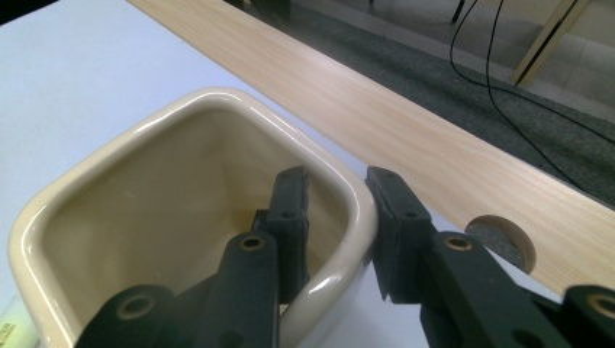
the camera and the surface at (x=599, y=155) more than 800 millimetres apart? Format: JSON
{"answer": true}
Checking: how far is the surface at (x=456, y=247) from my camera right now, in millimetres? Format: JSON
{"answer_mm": 67}
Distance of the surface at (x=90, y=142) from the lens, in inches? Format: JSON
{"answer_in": 10.4}
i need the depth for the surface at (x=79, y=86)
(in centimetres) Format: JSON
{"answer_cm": 30.3}
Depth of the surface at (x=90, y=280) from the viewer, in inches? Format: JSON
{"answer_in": 3.3}
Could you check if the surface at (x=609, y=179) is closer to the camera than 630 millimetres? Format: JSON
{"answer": false}
